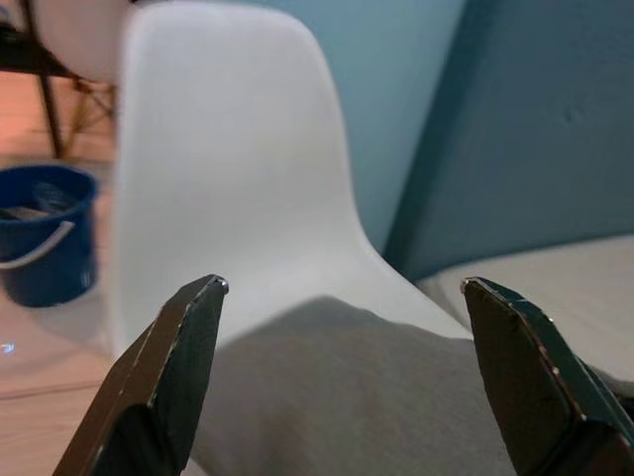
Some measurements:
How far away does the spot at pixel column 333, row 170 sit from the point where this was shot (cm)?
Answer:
About 60.3 cm.
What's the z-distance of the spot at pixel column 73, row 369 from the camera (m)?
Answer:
About 0.839 m from the camera.
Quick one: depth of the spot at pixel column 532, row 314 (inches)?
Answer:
Its depth is about 3.4 in.
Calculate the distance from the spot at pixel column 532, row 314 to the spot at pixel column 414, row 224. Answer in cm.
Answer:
Roughly 69.0 cm in a straight line.
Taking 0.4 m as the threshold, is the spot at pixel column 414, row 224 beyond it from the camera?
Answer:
Yes
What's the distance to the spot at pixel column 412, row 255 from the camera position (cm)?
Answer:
Roughly 76.8 cm.
